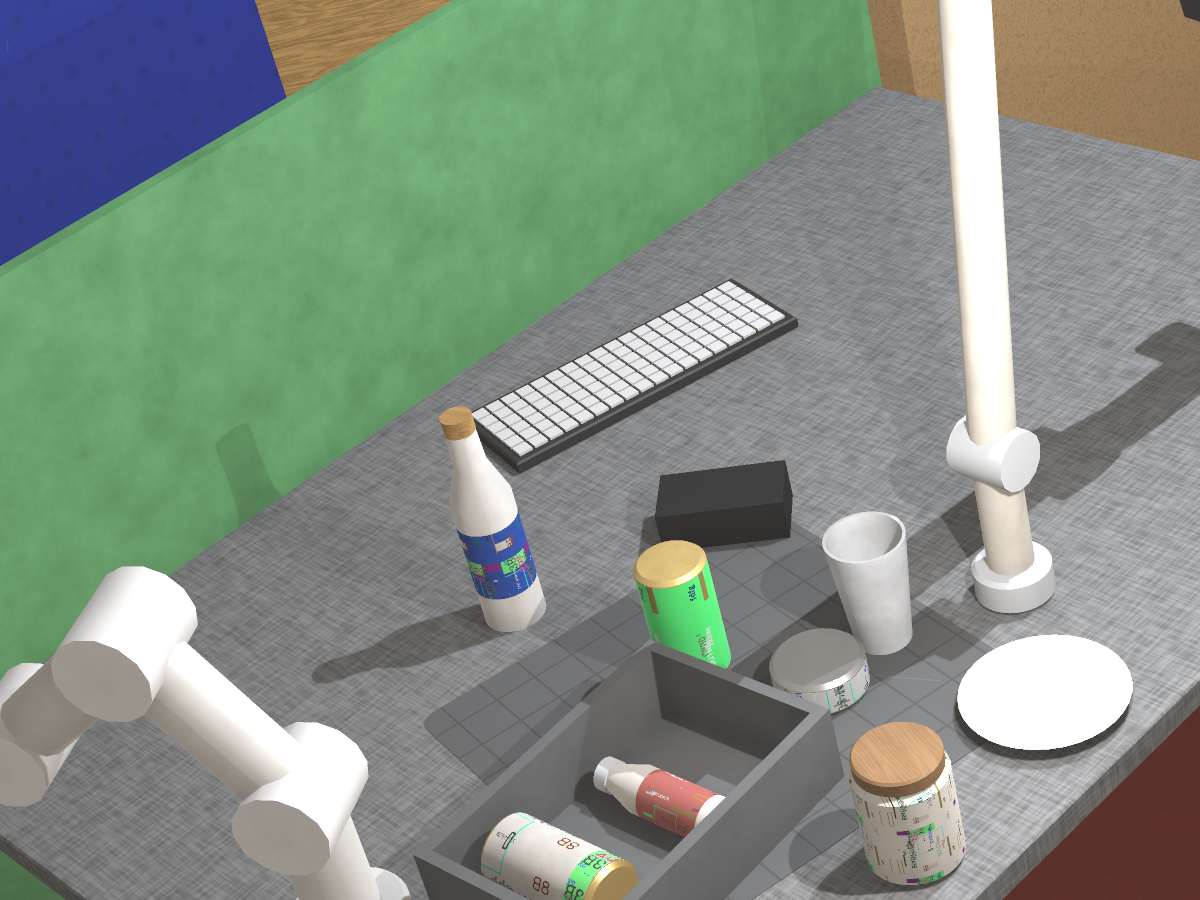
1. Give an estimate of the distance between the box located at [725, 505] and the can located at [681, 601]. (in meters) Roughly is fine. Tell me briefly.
Best guess: 0.2 metres.
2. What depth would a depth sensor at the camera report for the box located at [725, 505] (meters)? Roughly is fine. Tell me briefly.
2.3 metres from the camera.
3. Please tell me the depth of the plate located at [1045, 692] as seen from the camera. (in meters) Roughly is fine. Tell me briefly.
Maybe 2.1 metres.
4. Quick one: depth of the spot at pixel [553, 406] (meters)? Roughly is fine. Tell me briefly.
2.6 metres.
